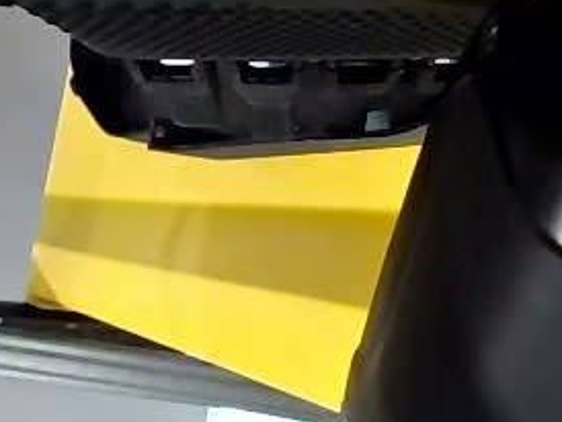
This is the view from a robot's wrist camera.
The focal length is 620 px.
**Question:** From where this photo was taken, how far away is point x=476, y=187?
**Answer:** 6.4 centimeters.

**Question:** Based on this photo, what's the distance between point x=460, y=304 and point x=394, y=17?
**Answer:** 3.5 centimeters.

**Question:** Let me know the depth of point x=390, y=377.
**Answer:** 8.0 centimeters.

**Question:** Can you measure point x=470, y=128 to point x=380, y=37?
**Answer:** 2.3 centimeters.

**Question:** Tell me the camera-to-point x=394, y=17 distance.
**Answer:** 7.3 centimeters.

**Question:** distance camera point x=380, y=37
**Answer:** 8.0 centimeters.

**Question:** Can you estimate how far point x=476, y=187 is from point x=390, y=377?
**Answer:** 2.9 centimeters.

